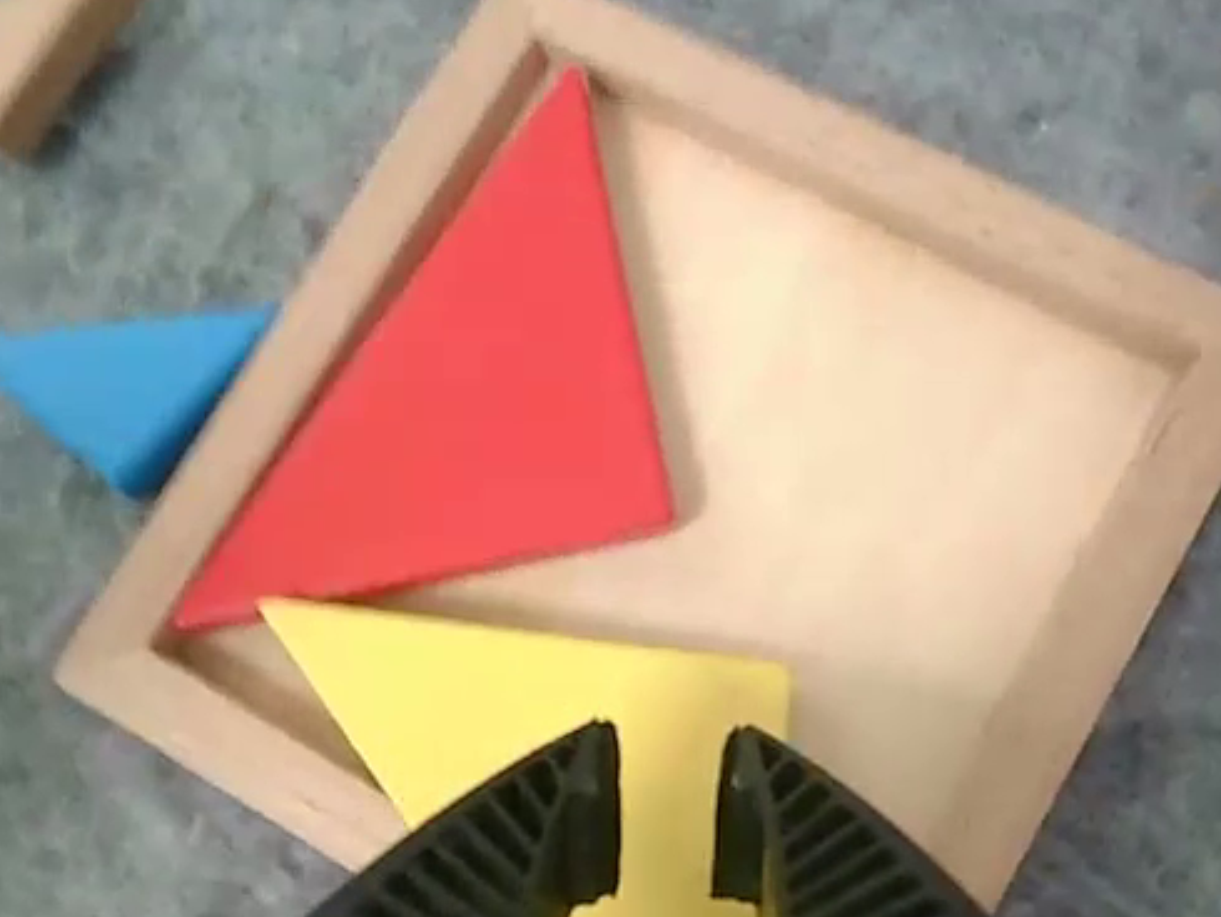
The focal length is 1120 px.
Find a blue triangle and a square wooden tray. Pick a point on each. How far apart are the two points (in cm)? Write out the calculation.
Blue triangle: at (123, 384), depth ≈ 15.5 cm
Square wooden tray: at (1125, 569), depth ≈ 14.5 cm
Difference in the image plane ≈ 13.7 cm
Depth difference = 15.5 − 14.5 = 1.0 cm
Total distance = √(difference in the image plane² + depth difference²) = √(13.7² + 1.0²) = 13.7 cm
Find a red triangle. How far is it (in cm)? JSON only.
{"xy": [472, 407], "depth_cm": 15.1}
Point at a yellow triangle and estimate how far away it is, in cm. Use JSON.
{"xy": [487, 706], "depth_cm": 14.3}
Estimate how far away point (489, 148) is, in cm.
16.3
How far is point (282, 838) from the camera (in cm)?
15.3
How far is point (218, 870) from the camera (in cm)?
15.2
